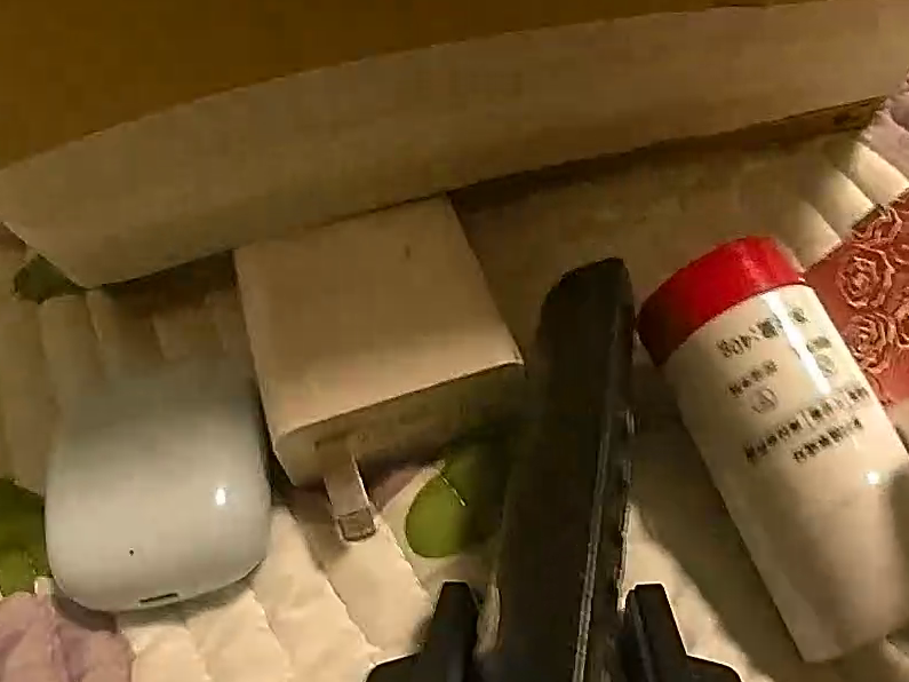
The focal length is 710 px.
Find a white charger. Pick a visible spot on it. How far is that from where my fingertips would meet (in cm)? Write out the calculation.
Where the fingertips would meet: at (549, 611), depth ≈ 13.1 cm
White charger: at (373, 333), depth ≈ 12.5 cm
Forward = object depth - fingertip depth = 12.5 - 13.1 = -0.6 cm
Right of the fingertips ≈ -3.2 cm
Down from the fingertips ≈ -5.2 cm
Distance = sqrt(forward^2 + right^2 + down^2) = sqrt((-0.6)^2 + (-3.2)^2 + (-5.2)^2) = 6.1 cm
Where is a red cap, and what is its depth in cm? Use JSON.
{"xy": [723, 286], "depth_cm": 11.7}
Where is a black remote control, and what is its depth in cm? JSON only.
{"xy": [567, 470], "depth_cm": 10.4}
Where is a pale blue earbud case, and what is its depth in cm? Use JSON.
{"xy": [156, 493], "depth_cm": 11.1}
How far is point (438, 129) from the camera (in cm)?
11.4
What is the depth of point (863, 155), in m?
0.169
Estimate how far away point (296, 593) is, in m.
0.121
